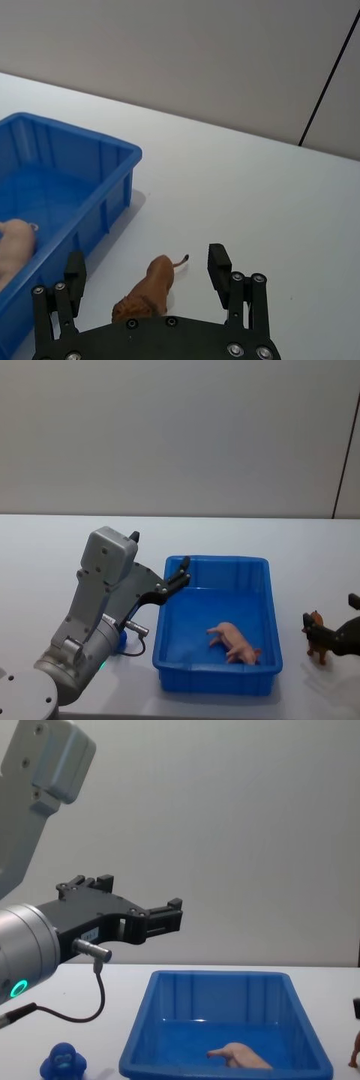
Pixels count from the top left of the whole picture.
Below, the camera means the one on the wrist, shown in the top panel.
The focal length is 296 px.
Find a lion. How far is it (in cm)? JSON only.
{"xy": [151, 289], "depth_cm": 21.3}
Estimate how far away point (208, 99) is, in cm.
50.7
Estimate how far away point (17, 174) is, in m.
0.381
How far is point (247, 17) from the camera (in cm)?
41.4
